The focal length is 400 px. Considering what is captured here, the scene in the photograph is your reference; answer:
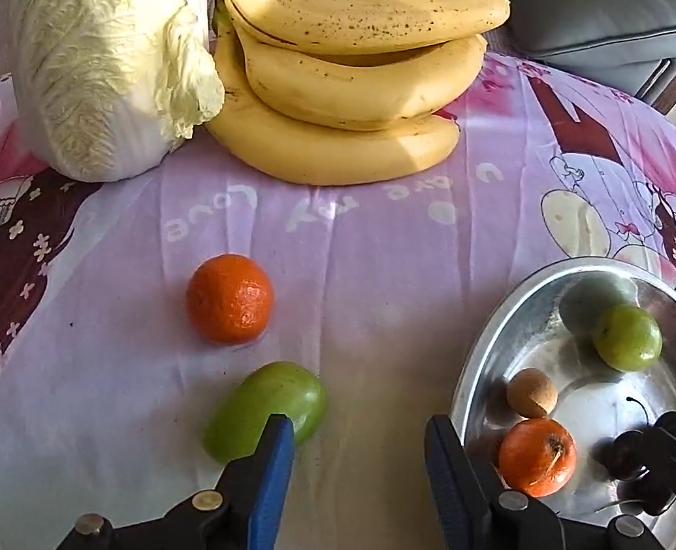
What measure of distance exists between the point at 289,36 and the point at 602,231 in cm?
23.4

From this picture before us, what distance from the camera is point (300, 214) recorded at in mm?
221

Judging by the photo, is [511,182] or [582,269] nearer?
[582,269]

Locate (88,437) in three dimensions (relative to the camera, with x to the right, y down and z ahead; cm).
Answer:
(-11.9, 7.2, 15.1)

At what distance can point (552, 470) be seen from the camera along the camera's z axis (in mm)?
138

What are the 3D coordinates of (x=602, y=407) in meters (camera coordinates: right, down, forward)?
(0.152, 0.072, 0.184)

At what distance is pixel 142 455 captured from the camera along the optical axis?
15.1 cm

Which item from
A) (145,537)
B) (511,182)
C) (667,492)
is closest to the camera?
(145,537)

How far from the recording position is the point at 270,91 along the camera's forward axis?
19.2 centimetres

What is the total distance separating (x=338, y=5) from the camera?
0.173 meters

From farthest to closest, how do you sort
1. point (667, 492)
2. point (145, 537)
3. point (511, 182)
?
point (511, 182), point (667, 492), point (145, 537)

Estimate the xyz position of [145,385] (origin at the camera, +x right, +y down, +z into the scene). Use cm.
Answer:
(-9.1, 4.9, 16.6)

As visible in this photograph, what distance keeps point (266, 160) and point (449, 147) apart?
121mm

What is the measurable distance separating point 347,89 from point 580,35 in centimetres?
35.5

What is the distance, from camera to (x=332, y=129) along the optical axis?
0.713 feet

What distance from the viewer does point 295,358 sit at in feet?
0.595

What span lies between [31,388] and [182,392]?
89 mm

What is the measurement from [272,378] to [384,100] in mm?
153

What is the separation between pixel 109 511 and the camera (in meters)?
0.136

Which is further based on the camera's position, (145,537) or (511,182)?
(511,182)

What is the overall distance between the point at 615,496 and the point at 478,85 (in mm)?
330

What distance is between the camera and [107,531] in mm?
60

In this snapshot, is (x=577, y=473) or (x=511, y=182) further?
(x=511, y=182)
